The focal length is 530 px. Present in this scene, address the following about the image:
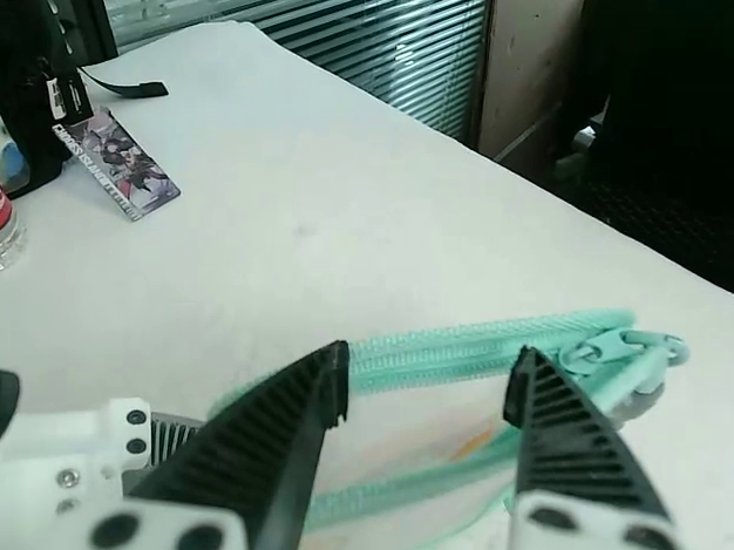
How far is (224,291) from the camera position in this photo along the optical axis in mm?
385

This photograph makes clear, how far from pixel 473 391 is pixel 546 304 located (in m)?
0.098

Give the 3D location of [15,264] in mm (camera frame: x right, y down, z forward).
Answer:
(-255, -8, 390)

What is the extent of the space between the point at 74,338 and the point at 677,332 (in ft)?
1.373

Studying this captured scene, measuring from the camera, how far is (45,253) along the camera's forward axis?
39.9cm

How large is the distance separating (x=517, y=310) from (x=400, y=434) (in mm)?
133

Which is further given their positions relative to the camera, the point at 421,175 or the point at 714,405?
the point at 421,175

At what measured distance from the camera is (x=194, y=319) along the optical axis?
36.8 cm

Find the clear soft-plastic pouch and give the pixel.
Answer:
(402,445)

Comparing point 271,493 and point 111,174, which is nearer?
point 271,493

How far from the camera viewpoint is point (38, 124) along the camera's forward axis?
44.3 centimetres

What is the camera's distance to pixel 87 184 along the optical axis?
450 millimetres

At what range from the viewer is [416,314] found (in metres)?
0.381

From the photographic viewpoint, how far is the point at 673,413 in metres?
0.340

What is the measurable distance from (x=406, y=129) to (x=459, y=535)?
14.78 inches

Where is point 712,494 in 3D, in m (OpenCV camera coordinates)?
(0.203, 0.129, 0.307)

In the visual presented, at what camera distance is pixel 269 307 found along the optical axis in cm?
37.9

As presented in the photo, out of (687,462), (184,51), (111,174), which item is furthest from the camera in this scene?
(184,51)
